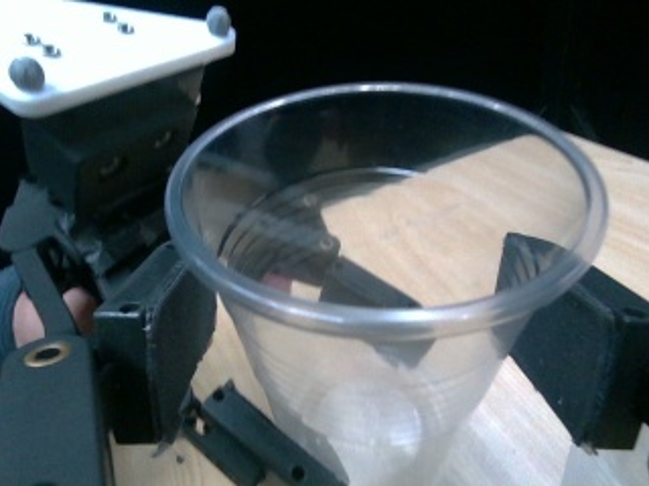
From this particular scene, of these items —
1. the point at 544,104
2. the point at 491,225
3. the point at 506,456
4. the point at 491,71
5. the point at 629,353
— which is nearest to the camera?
the point at 629,353

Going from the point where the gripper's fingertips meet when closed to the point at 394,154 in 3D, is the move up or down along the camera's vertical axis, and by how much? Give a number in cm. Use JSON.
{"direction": "up", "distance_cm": 3.0}

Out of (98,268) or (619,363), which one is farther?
(98,268)

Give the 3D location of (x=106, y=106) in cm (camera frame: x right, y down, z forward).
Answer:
(-6.5, -4.1, 12.9)

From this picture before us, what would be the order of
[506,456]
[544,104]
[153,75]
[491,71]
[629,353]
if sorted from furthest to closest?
[544,104]
[491,71]
[506,456]
[153,75]
[629,353]

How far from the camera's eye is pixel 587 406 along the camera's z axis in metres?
0.07

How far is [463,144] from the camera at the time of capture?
99 millimetres

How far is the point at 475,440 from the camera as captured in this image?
24.8 centimetres

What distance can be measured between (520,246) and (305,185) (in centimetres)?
5.8

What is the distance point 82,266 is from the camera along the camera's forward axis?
0.14m

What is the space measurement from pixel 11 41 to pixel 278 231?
0.09 meters

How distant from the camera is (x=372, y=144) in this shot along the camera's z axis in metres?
0.12

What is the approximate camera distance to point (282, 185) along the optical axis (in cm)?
11.5

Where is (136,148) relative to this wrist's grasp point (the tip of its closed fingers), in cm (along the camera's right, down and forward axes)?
(-6.5, -3.6, 2.6)

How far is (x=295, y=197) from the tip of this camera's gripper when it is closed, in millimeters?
24

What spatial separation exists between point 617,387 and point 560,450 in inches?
8.02

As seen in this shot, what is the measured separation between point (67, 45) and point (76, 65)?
0.036ft

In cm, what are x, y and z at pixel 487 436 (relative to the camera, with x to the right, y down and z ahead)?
(9.1, 10.9, 24.9)

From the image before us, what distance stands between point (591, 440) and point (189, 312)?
0.07m

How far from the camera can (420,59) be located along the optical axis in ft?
3.41

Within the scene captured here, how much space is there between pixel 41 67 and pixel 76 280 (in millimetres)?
65

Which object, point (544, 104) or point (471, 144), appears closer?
point (471, 144)

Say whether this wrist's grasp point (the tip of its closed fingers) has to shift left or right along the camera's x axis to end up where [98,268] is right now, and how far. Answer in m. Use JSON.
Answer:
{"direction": "left", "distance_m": 0.076}

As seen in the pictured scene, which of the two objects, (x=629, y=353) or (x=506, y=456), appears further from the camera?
(x=506, y=456)

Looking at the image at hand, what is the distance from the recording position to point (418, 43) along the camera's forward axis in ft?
3.32

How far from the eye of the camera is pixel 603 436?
0.243 feet

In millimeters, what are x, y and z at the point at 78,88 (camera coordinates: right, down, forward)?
(-62, -39, 109)
